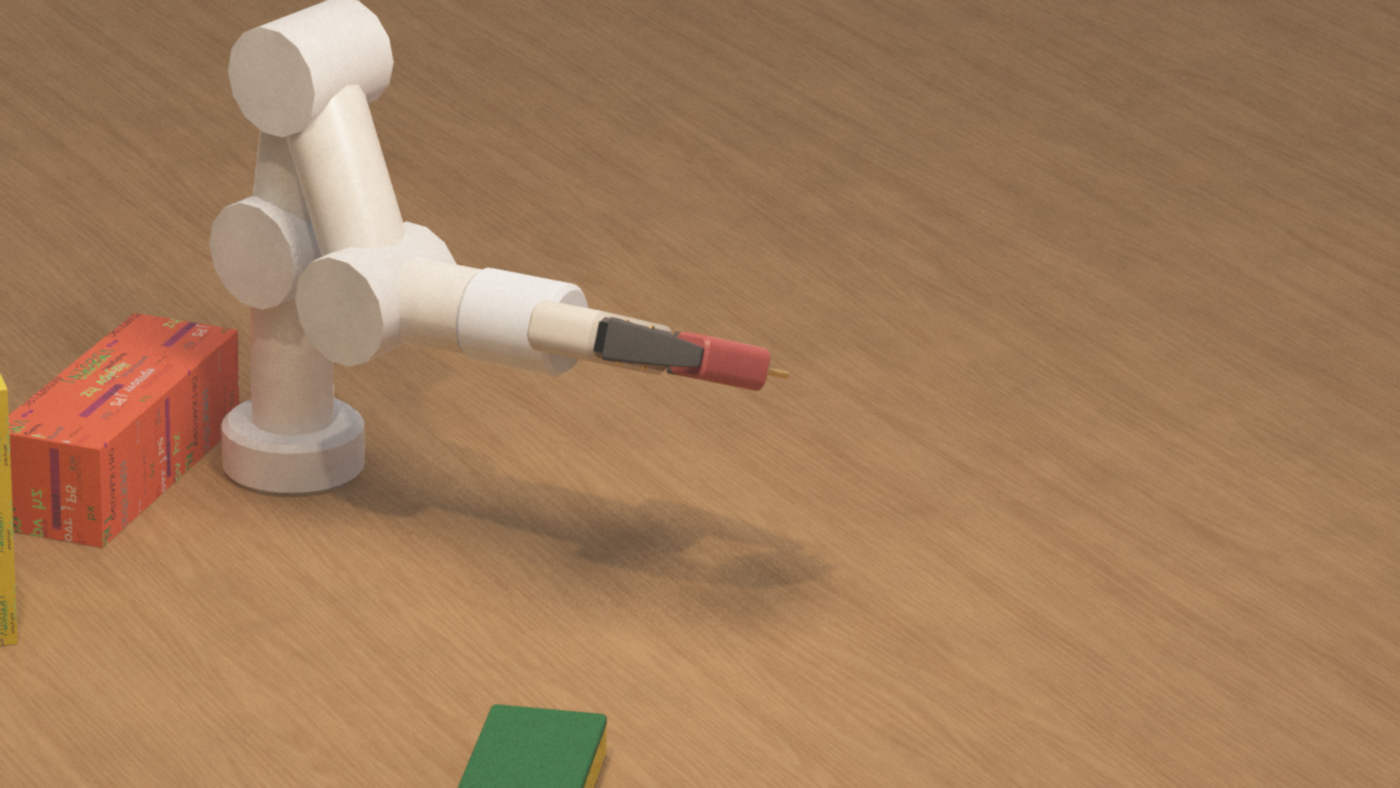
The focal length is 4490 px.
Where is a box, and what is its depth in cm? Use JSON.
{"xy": [120, 427], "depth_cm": 275.5}
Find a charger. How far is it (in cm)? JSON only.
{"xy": [729, 363], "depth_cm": 260.2}
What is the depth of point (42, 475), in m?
2.75
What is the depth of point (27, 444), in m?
2.74
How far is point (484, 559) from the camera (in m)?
2.75
